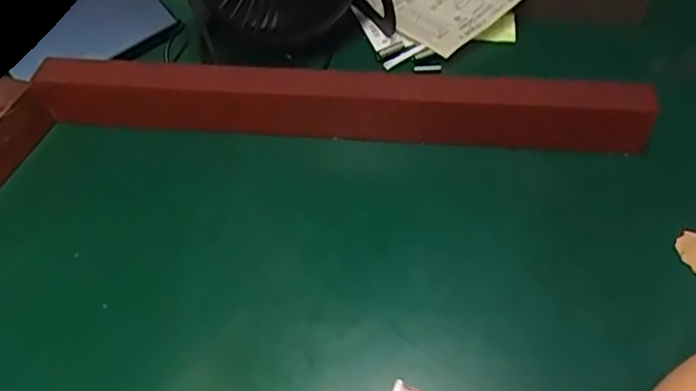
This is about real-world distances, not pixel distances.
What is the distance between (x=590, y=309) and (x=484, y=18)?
0.728 ft

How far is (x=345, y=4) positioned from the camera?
44.5cm

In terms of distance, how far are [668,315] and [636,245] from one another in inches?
2.08

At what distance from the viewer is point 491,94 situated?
0.374 m

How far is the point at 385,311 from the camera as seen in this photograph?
1.649ft

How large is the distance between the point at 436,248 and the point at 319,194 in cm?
9.5

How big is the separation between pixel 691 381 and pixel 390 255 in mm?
252

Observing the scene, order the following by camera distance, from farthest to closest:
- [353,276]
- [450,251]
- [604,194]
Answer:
[353,276], [450,251], [604,194]

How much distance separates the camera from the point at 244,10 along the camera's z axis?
0.417m

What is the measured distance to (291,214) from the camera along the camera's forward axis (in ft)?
1.580

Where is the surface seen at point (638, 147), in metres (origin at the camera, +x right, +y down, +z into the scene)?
(0.187, -0.031, 0.398)

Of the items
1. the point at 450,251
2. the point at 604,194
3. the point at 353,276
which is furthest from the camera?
the point at 353,276

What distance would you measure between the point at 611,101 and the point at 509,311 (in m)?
0.179

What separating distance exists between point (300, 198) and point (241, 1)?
0.149m

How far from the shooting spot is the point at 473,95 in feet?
1.242

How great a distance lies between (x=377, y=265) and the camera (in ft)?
1.578

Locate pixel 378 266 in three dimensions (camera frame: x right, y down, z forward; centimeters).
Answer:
(2.4, 5.5, 48.1)

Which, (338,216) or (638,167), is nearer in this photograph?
(638,167)

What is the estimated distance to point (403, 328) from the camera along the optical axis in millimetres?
504

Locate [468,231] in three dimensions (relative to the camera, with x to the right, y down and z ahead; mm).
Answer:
(83, 25, 427)

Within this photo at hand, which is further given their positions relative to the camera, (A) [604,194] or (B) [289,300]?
(B) [289,300]

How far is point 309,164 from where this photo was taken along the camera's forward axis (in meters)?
0.450
